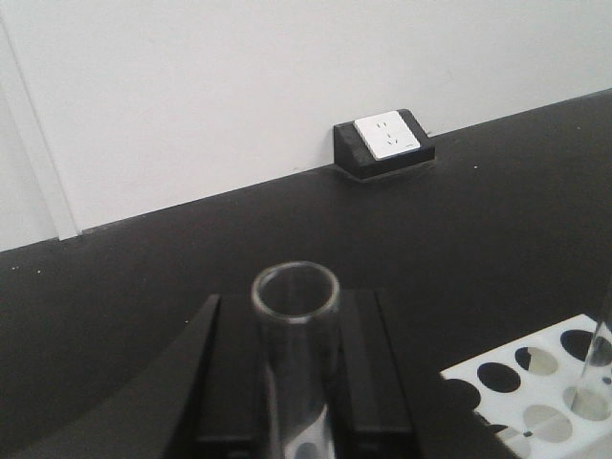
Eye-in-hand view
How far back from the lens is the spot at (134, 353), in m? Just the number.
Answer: 0.455
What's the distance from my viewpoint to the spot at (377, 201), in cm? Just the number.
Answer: 68.3
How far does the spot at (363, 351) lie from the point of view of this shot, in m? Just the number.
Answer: 0.094
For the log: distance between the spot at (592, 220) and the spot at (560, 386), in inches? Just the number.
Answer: 15.4
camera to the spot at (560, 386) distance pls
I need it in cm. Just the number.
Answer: 27.2
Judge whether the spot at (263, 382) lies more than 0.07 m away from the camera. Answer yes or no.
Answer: Yes
